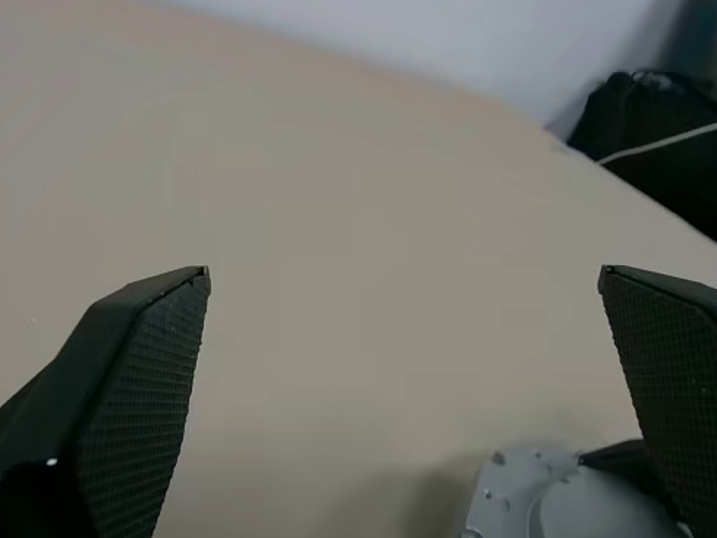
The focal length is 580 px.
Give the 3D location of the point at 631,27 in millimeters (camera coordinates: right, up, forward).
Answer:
(481, 429, 993)

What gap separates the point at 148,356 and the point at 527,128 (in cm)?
80.5

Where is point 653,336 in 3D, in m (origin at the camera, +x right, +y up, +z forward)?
(0.045, -0.010, 0.088)

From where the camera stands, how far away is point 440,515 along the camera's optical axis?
0.198 m

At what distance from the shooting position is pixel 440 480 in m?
0.209

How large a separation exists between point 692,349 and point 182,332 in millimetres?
73

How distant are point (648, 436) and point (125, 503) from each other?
7.6cm

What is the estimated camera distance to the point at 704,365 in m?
0.075

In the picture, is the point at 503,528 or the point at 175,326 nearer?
the point at 175,326

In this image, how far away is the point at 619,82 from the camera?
100.0 centimetres

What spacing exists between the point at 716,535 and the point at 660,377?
21mm

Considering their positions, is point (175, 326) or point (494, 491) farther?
point (494, 491)

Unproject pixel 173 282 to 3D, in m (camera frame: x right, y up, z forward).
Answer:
(-0.029, -0.002, 0.090)

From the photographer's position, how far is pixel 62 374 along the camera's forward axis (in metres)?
0.065

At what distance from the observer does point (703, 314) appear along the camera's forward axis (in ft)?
0.247

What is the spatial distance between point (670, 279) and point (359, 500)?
132mm

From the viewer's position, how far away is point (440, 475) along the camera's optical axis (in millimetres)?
211

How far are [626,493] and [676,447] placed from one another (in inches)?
4.48

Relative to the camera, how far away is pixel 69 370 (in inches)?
2.57

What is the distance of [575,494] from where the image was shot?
175 millimetres
